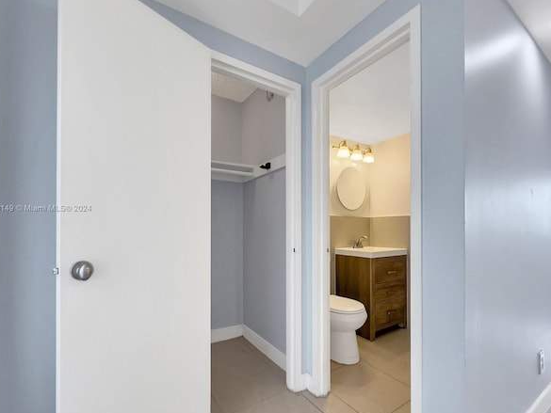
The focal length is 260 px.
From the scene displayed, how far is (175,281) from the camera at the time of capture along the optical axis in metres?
1.18

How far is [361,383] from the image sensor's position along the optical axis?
6.00ft

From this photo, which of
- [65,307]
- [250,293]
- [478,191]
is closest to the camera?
[65,307]

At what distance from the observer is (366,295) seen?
2582 mm

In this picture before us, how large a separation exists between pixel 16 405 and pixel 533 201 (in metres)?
2.66

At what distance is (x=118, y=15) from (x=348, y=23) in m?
1.16

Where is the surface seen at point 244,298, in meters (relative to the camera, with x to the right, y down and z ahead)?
(-0.32, 0.94, 2.63)

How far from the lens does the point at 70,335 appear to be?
3.00ft

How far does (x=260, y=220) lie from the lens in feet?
7.83

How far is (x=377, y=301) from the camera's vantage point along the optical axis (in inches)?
102

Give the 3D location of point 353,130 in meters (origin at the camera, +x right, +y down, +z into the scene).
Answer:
(0.92, -0.90, 3.08)

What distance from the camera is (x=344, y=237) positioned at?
123 inches

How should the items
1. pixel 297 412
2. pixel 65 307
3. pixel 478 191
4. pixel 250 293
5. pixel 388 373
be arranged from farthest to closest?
pixel 250 293 → pixel 388 373 → pixel 297 412 → pixel 478 191 → pixel 65 307

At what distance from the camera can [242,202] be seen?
107 inches

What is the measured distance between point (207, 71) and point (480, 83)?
125 cm

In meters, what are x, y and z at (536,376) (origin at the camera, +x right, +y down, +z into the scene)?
(1.50, 0.98, 1.51)

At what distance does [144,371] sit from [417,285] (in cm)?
123

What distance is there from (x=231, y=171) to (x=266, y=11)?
3.99ft

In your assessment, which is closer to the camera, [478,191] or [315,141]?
[478,191]

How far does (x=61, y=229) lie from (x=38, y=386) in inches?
26.0

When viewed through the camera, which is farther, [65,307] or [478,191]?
[478,191]

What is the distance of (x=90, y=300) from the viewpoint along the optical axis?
0.96m

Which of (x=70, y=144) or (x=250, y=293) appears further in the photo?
(x=250, y=293)
